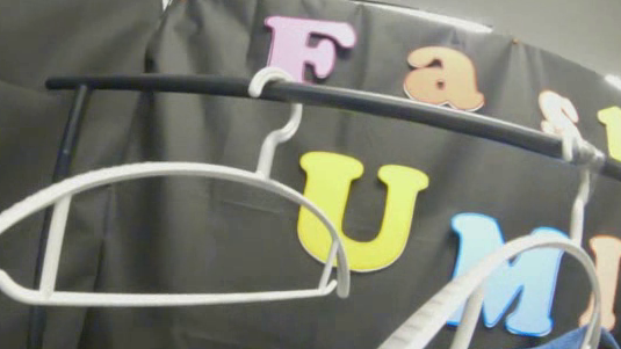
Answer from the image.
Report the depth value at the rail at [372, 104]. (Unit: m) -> I'd say 0.282 metres.
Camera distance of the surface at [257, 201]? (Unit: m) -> 0.908 metres, roughly.
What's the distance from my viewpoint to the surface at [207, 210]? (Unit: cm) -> 87.3 centimetres, roughly.
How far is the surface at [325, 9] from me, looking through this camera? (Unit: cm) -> The depth is 112.4 centimetres.
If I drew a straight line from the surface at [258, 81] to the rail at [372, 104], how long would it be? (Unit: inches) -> Estimated: 3.5 inches.
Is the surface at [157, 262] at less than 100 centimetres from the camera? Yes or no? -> yes
